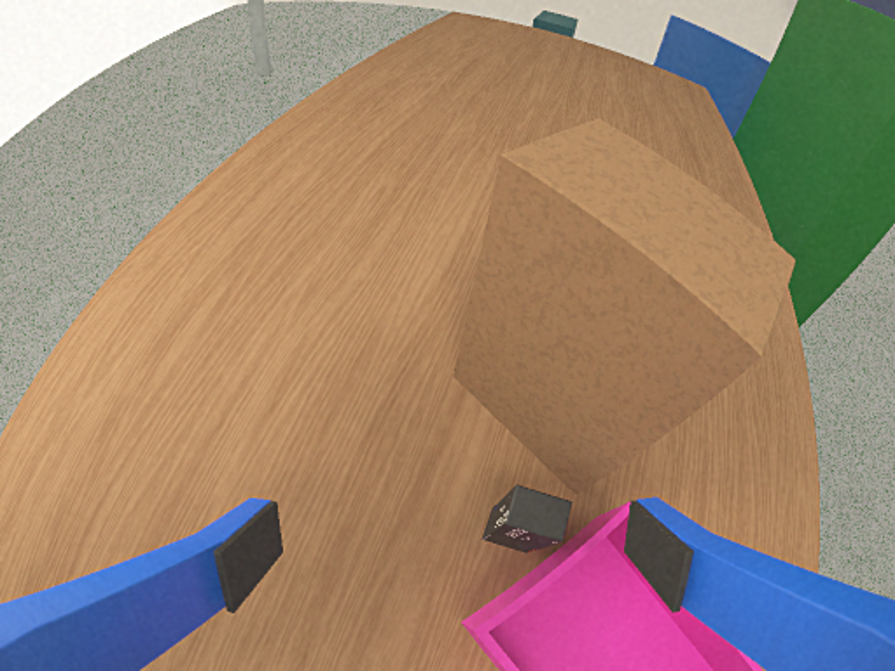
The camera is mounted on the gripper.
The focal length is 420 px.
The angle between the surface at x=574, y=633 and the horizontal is 0 degrees.
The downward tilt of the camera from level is 56 degrees.
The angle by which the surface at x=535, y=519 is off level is 1 degree.
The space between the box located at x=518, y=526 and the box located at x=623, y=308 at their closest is 2.6 cm.
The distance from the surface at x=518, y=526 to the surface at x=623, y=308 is 8.7 cm.
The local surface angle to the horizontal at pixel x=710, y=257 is 0 degrees.
